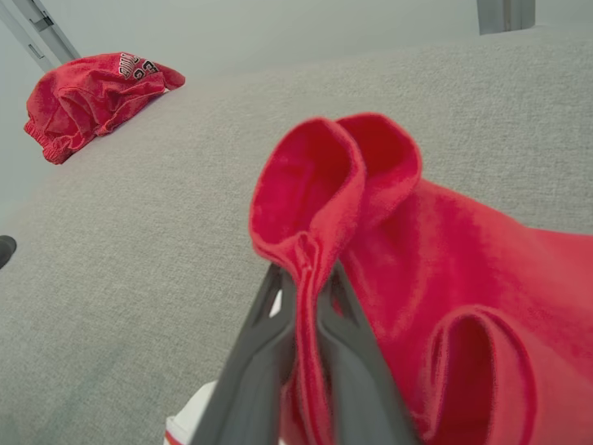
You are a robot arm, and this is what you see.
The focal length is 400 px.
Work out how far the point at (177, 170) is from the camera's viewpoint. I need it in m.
About 0.371 m from the camera.

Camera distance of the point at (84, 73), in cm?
It's 53.0 cm away.

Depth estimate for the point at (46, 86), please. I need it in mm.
Roughly 531 mm from the viewpoint.

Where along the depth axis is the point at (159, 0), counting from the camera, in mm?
Around 823 mm.

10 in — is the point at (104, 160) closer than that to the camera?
no

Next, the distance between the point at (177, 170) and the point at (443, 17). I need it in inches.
About 19.7 in, straight-line.

